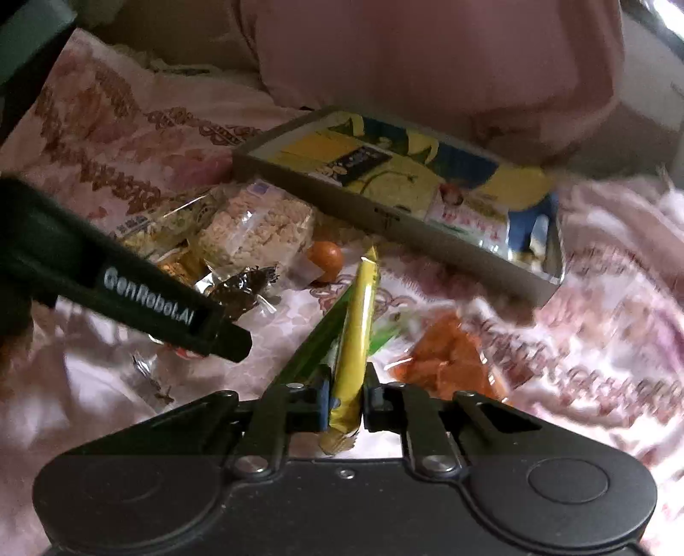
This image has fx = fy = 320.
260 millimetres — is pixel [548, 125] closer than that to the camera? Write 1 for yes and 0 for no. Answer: 0
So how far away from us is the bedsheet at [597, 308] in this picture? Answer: About 25.9 centimetres
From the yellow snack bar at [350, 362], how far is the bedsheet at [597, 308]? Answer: About 29.8 centimetres
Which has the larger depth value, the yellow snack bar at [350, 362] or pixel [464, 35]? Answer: Pixel [464, 35]
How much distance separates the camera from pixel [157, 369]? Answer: About 16.6 centimetres
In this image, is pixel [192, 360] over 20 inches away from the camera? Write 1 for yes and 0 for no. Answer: 0
